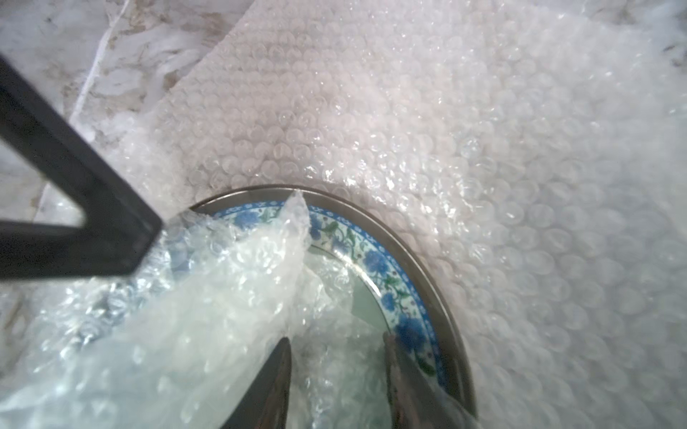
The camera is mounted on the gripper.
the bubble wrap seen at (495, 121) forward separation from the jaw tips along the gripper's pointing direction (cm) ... 7
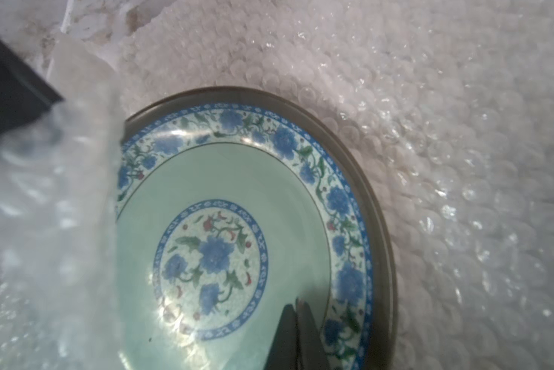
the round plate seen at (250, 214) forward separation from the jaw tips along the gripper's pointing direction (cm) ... 3
